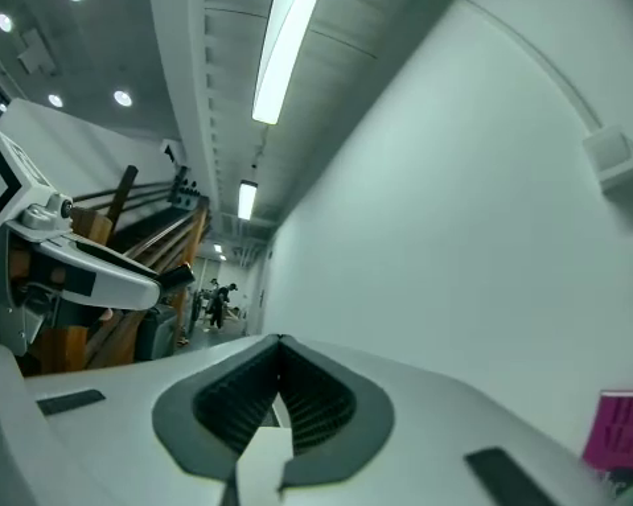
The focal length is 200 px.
From the camera's point of view, is pixel (144, 139) or pixel (319, 98) farther away? pixel (144, 139)
So which is further, pixel (308, 223) or pixel (209, 319)? pixel (209, 319)
Quick one: depth of pixel (424, 138) (metres)? Leave out the unit. 0.60
Compute the depth of pixel (316, 61) in camera coordinates. In metres, please. Leave out the unit. 1.01
depth of pixel (315, 330)
In metres, please. Leave out the unit. 1.16
